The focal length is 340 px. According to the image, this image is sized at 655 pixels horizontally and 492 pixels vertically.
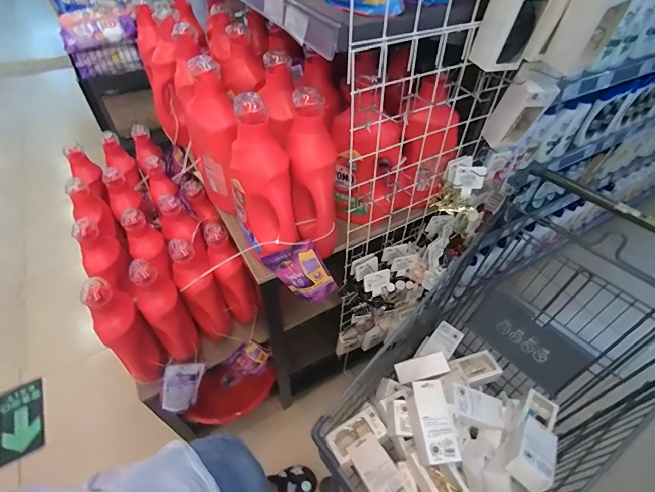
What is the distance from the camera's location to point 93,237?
84.0 cm

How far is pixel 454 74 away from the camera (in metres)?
0.62

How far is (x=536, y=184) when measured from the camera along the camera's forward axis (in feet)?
4.34

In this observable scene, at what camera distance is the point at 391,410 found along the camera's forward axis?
788mm

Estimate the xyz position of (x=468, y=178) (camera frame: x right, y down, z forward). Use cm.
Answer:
(30.3, -14.6, 73.2)

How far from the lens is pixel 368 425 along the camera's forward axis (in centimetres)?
84.0

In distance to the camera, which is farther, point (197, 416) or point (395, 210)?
point (197, 416)

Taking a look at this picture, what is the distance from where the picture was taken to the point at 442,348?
0.98 metres

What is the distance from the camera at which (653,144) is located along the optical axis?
1785mm

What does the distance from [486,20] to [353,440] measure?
0.89m

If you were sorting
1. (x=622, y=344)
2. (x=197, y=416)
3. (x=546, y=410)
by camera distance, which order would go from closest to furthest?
1. (x=622, y=344)
2. (x=546, y=410)
3. (x=197, y=416)

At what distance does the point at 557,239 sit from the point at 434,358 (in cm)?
139.0

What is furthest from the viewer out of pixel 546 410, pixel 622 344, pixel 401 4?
pixel 546 410

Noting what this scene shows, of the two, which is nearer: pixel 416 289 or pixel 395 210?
pixel 395 210

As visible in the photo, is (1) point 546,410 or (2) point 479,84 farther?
(1) point 546,410

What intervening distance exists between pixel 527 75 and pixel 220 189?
665 millimetres

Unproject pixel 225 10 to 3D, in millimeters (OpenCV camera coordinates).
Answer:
(-271, -624, 905)

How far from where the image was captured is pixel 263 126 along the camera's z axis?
0.54 m

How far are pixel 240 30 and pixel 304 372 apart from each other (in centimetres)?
116.2

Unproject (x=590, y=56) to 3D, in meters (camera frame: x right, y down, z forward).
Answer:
(0.438, -0.315, 0.570)

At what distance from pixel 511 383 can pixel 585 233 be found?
1.43m

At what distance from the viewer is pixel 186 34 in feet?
2.52

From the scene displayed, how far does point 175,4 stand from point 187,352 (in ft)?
3.21
